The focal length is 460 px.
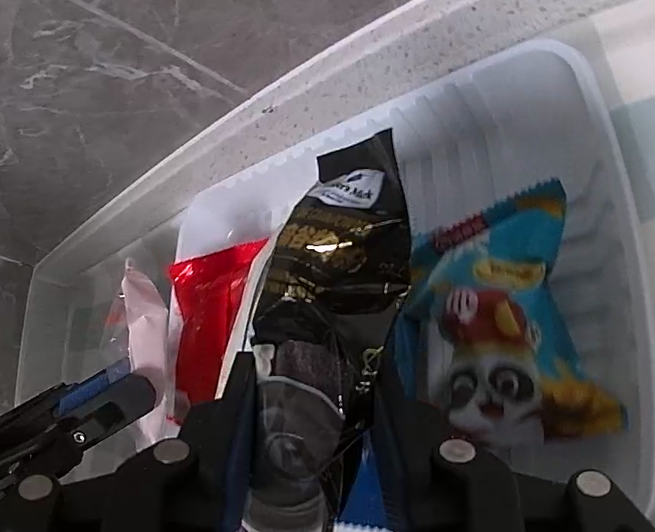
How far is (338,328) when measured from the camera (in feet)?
0.346

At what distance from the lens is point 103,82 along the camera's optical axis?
0.724 ft

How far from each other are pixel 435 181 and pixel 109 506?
19.6 centimetres

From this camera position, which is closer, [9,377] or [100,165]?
[100,165]

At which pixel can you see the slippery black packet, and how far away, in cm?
(332, 284), 10.7 cm

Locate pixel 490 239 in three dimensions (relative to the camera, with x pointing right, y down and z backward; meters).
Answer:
(0.055, -0.008, -0.147)

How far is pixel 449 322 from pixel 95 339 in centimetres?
42.4

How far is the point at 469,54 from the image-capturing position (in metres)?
0.188

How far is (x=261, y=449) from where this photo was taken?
96mm

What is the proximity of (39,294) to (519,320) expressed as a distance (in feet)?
1.908

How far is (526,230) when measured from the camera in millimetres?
145

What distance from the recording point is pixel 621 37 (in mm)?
151

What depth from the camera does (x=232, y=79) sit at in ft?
0.751

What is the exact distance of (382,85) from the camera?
0.213 metres

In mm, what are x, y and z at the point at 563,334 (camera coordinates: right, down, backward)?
(77, 23, -135)

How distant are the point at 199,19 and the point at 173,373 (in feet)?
0.534

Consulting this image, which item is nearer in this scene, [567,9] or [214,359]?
[567,9]

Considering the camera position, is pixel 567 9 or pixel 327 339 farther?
pixel 567 9
